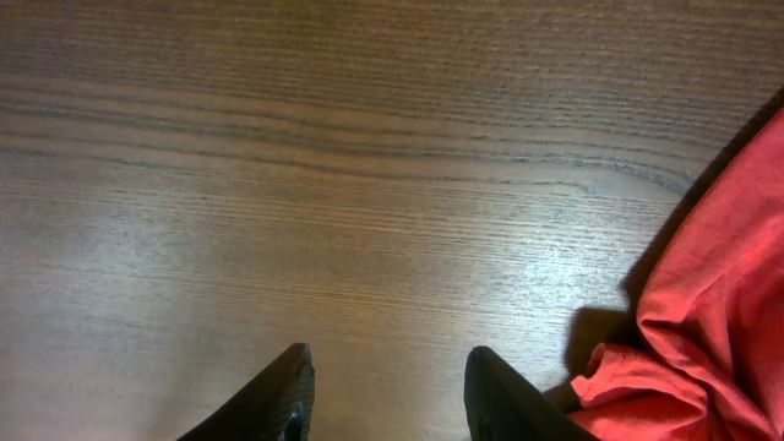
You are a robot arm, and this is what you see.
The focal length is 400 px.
The side offset from the fingertips to the red-orange garment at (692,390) works out to 14.7 cm to the right.
